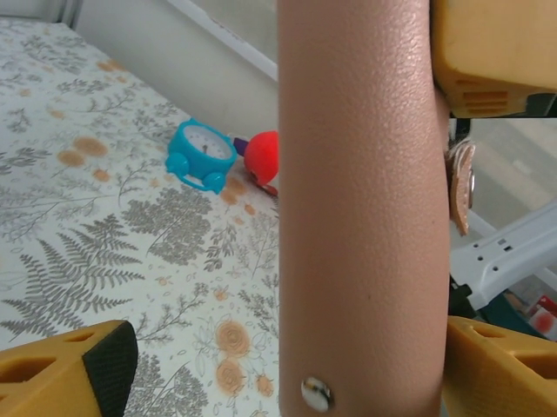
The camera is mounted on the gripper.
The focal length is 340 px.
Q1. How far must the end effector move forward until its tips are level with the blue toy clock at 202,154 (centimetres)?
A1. 42.5 centimetres in the pointing direction.

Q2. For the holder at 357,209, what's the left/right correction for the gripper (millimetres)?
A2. It's 11 millimetres to the right.

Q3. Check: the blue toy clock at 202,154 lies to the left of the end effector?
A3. Yes.

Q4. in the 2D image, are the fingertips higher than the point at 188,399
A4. Yes.

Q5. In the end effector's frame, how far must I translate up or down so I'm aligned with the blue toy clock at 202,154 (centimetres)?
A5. It's 7.3 centimetres down.

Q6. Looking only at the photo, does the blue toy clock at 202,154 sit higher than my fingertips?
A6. Yes.

